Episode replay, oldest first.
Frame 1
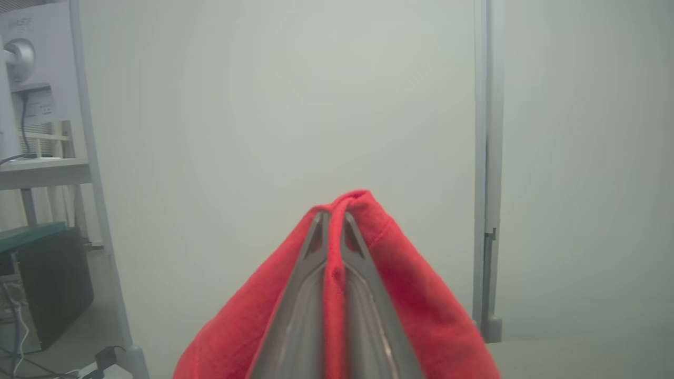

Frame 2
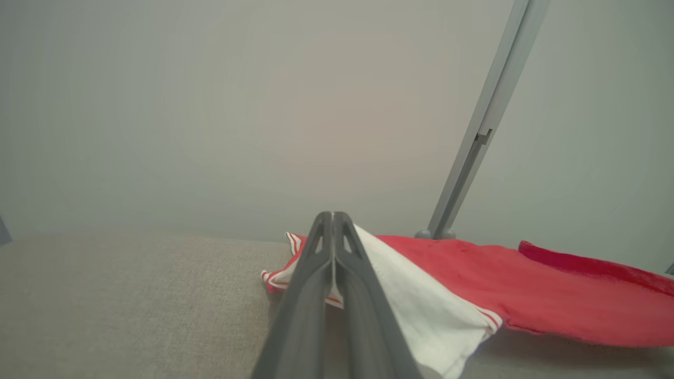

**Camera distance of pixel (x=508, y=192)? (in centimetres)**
About 65.8 cm.

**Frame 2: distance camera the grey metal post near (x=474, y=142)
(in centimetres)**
About 59.0 cm.

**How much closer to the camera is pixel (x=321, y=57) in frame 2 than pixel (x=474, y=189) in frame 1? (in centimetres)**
21.7 cm.

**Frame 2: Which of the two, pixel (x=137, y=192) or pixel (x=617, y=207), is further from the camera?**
Pixel (x=617, y=207).

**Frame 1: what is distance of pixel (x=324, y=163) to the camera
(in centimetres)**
About 65.9 cm.

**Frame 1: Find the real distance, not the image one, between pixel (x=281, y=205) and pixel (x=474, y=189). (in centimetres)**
About 50.7 cm.

